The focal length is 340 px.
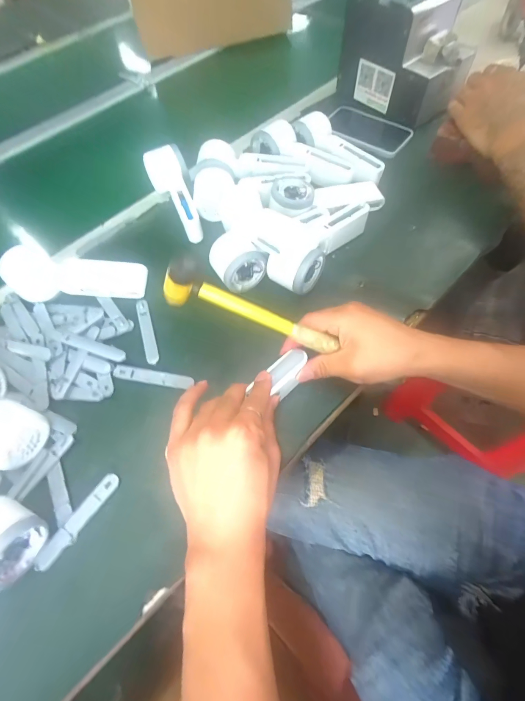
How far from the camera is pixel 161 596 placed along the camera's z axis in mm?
293

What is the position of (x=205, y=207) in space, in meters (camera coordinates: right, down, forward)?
(-0.080, -0.203, 0.480)

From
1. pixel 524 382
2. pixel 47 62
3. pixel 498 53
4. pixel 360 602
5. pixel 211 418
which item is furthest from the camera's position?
pixel 47 62

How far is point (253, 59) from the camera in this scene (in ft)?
2.636

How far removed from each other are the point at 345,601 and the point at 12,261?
22.37 inches

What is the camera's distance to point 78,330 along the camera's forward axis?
1.318 ft

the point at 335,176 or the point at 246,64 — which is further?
the point at 246,64

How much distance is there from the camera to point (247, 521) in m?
0.249

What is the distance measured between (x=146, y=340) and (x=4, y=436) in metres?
0.167

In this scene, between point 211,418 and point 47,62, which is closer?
point 211,418

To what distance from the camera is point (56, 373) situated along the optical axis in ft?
1.266

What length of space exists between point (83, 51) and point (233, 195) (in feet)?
2.623

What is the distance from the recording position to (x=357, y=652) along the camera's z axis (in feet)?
1.210

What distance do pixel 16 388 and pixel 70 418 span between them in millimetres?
80

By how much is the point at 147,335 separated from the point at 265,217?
0.674 feet

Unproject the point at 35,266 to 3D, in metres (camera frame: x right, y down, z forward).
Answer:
(-0.277, -0.103, 0.414)

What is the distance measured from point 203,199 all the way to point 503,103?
1.366ft

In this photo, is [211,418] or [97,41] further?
[97,41]

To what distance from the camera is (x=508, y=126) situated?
43.9cm

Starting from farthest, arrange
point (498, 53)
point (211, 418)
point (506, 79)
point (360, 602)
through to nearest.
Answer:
point (498, 53) > point (506, 79) > point (360, 602) > point (211, 418)

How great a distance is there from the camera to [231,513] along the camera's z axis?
24.8 cm

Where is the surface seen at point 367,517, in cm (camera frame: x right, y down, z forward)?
(12.2, 19.3, 39.3)

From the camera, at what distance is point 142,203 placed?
1.739ft
